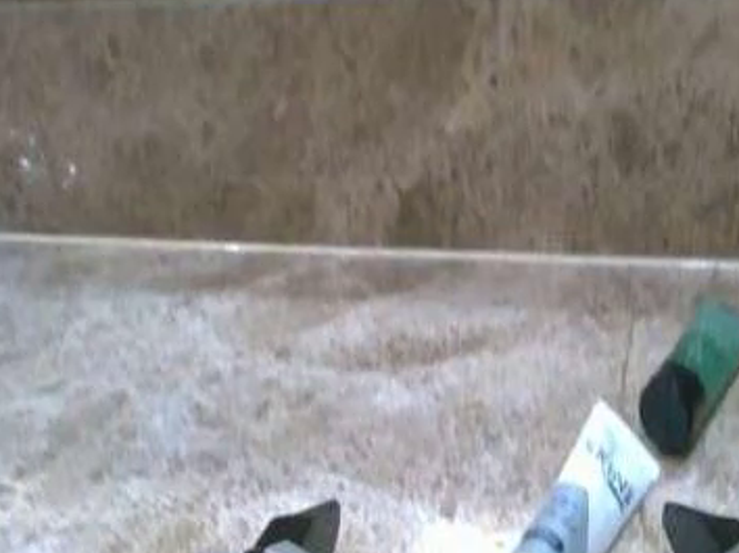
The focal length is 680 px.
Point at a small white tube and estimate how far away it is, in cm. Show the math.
Location: (612, 470)
Endpoints: (552, 494), (618, 531)
Span in pixels = √((618 − 552)² + (531 − 494)²) = 76 px
Actual span ≈ 2.9 cm
Distance from the camera = focal length × actual span / span in pixels = 680 × 2.9 / 76 = 25.9 cm
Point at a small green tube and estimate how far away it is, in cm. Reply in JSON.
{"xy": [681, 397], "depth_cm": 28.4}
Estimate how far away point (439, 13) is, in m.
0.379
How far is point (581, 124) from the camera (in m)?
0.382
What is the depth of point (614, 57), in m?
0.369
